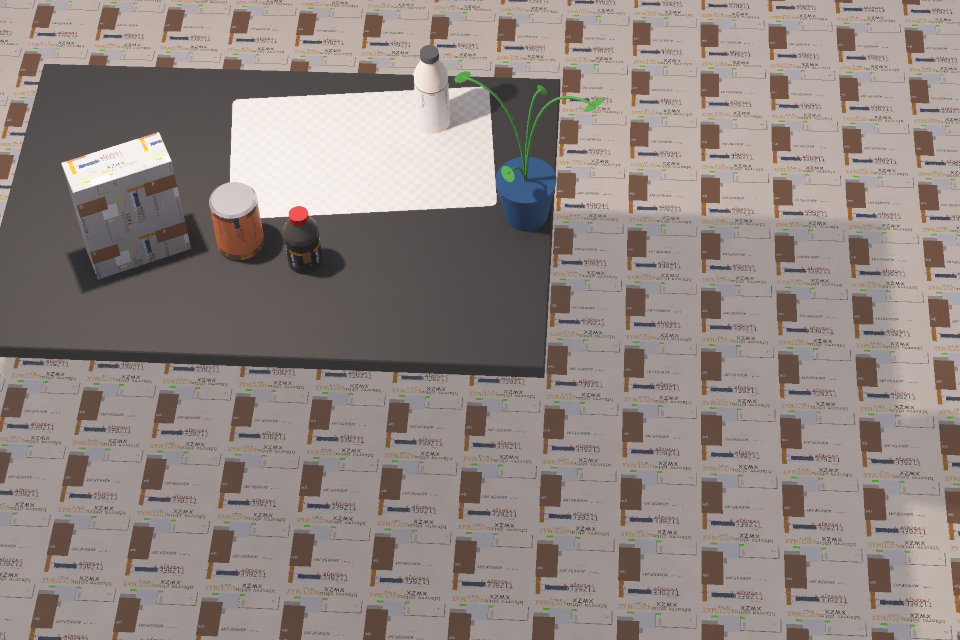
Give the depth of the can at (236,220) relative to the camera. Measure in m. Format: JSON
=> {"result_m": 3.06}
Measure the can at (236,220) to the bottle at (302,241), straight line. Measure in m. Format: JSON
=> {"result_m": 0.11}
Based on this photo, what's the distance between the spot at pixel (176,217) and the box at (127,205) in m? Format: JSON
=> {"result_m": 0.09}
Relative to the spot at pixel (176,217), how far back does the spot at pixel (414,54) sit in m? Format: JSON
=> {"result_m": 1.45}
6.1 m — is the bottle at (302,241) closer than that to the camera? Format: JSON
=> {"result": true}
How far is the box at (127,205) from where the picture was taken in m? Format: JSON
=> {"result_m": 3.03}
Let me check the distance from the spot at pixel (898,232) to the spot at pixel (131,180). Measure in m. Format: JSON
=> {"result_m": 1.85}
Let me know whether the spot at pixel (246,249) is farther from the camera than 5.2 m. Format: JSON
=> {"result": false}
